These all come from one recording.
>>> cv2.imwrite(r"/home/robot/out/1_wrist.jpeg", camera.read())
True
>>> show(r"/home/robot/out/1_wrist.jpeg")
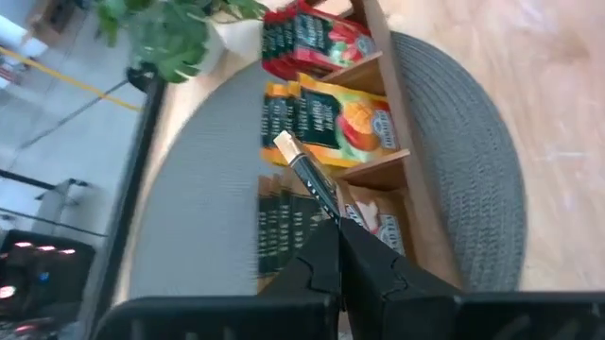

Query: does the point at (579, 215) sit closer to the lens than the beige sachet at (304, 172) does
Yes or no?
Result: no
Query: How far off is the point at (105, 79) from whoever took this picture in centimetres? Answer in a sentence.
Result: The estimated depth of the point at (105, 79) from the camera is 302.5cm.
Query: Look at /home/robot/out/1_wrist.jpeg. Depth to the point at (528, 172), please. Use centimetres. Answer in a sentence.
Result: The distance from the camera to the point at (528, 172) is 17.2cm.
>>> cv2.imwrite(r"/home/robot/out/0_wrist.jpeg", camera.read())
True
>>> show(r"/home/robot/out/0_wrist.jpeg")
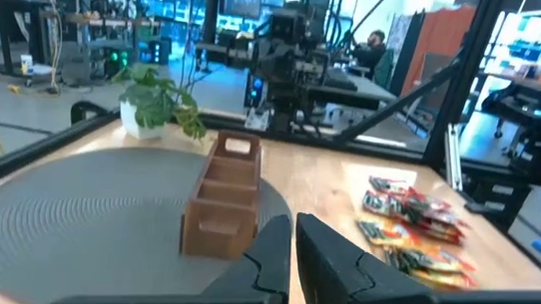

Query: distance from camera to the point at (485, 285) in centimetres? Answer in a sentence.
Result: Relative to the camera, the point at (485, 285) sits at a depth of 38.4cm.
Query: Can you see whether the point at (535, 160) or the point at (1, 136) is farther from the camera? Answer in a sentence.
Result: Comparing the point at (1, 136) and the point at (535, 160), the more distant object is the point at (1, 136).
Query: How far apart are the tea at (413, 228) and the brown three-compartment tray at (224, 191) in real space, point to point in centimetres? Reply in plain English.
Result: Straight-line distance, the tea at (413, 228) to the brown three-compartment tray at (224, 191): 28.5cm.
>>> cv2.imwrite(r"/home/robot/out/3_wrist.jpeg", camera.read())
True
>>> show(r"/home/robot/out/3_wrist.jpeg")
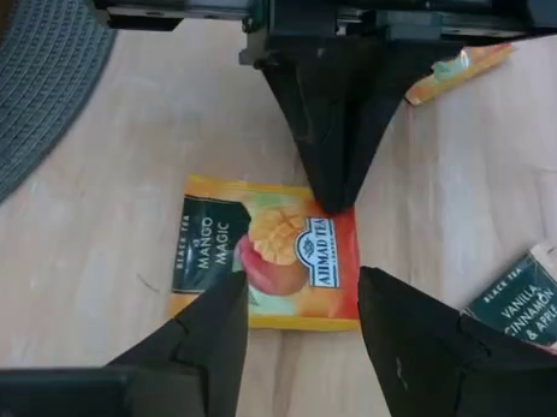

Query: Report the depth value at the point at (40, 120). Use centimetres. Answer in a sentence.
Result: Looking through the camera, the point at (40, 120) is about 17.2cm away.
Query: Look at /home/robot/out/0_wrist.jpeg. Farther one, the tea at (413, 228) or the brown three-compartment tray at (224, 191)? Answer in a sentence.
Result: Between the tea at (413, 228) and the brown three-compartment tray at (224, 191), the greater distance from the camera belongs to the tea.
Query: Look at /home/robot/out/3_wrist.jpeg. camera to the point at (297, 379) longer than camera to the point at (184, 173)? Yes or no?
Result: no
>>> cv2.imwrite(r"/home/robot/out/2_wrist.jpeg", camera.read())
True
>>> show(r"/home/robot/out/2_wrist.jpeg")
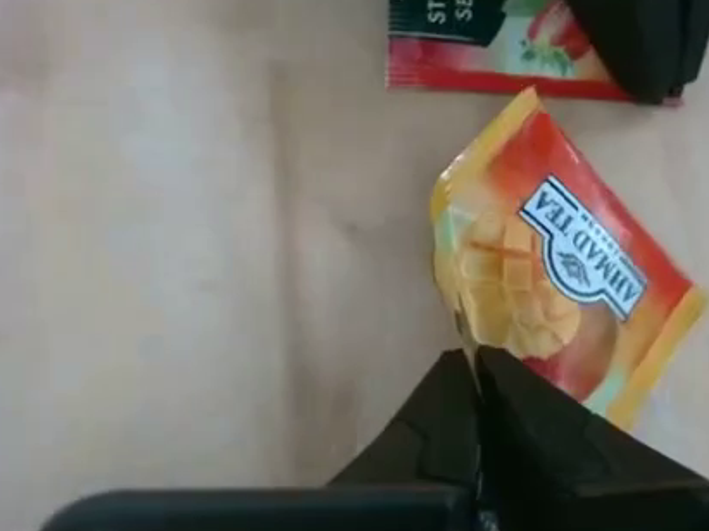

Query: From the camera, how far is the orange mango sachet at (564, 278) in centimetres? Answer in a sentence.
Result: Looking through the camera, the orange mango sachet at (564, 278) is about 11.4cm away.
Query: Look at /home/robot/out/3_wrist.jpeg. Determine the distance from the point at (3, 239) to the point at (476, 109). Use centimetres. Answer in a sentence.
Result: A straight line from the point at (3, 239) to the point at (476, 109) would be 23.1cm long.
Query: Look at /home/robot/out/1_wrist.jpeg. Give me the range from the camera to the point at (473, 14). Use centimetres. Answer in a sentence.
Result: The camera's distance to the point at (473, 14) comes out to 23.3cm.
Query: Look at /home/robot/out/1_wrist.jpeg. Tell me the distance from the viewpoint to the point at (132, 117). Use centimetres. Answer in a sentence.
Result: From the lens, the point at (132, 117) is about 241.4cm away.
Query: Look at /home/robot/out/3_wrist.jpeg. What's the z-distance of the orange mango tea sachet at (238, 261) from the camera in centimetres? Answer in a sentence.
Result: The camera depth at the orange mango tea sachet at (238, 261) is 15.7cm.
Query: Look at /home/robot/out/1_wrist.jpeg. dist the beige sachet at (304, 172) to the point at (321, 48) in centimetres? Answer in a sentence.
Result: The direct distance between the beige sachet at (304, 172) and the point at (321, 48) works out to 14.3cm.
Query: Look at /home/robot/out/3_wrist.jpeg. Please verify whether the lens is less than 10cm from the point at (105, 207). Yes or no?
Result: no
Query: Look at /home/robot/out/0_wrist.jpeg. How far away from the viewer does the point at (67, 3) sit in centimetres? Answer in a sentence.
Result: Along the camera's viewing axis, the point at (67, 3) is 349.8cm out.
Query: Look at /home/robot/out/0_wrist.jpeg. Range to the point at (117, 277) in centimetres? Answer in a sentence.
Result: The range from the camera to the point at (117, 277) is 29.3cm.
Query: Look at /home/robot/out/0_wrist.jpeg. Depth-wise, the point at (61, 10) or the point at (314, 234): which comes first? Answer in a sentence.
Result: Of the point at (314, 234) and the point at (61, 10), the one nearer the lens is the point at (314, 234).
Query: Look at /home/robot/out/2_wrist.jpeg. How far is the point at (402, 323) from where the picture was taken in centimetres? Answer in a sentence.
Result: The camera sees the point at (402, 323) at a depth of 11.8cm.
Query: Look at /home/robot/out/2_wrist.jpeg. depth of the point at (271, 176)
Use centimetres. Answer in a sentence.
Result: The point at (271, 176) sits 12.5cm from the camera.
